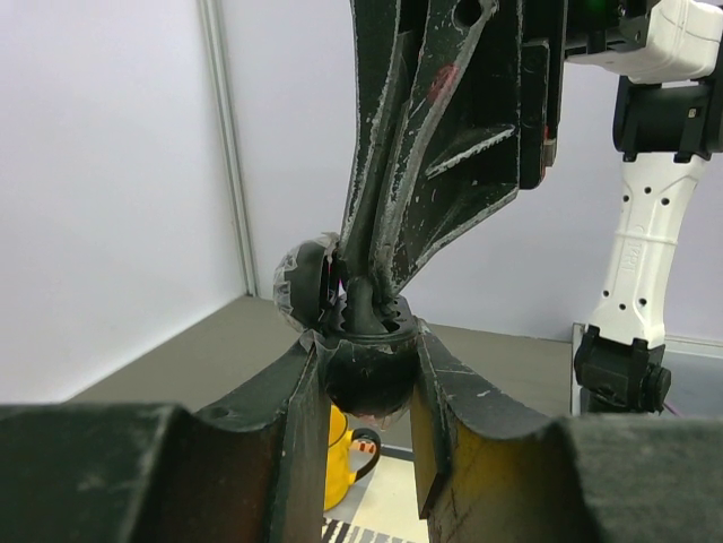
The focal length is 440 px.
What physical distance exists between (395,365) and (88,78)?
2.639ft

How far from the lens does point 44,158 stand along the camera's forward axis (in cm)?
64.5

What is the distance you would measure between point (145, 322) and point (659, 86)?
859 millimetres

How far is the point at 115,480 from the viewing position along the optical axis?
31mm

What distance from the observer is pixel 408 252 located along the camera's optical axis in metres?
0.12

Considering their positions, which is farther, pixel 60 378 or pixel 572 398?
pixel 60 378

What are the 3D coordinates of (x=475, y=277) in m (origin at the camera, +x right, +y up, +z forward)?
(0.208, -0.011, 0.854)

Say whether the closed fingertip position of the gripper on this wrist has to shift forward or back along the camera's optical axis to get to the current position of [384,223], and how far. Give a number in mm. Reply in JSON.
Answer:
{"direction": "back", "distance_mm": 35}

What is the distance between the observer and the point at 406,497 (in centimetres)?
47.5

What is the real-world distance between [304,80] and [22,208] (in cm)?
52.4

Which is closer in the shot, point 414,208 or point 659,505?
point 659,505

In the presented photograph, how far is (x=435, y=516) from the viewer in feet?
0.24

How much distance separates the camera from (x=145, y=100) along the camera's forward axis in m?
0.78

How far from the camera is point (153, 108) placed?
0.80 meters

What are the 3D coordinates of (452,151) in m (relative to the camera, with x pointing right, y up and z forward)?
(0.027, 0.038, 0.138)

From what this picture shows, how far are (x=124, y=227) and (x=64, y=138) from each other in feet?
0.55

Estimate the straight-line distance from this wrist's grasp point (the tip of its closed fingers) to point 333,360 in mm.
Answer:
41

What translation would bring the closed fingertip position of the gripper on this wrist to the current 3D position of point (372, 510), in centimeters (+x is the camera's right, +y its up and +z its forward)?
(0.4, -23.0, 31.0)

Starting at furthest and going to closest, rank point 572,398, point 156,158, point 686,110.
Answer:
point 156,158
point 572,398
point 686,110

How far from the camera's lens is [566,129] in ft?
2.33

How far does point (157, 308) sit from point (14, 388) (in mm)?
262

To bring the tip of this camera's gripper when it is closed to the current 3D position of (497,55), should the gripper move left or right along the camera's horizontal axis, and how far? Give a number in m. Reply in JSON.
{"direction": "right", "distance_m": 0.041}

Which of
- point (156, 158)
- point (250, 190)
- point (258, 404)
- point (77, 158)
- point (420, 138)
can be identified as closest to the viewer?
point (258, 404)

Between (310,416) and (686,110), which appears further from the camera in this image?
(686,110)

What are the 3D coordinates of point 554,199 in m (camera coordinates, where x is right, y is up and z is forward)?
(0.321, 0.124, 0.754)

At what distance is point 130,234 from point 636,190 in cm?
77.9

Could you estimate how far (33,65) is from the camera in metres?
0.62
